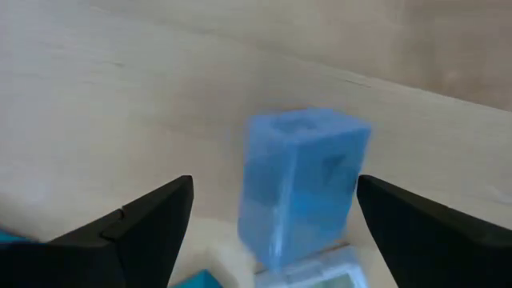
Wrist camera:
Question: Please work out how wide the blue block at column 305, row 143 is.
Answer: I'd put it at 0.046 meters.

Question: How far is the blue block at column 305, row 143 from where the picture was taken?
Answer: I'd estimate 0.088 meters.

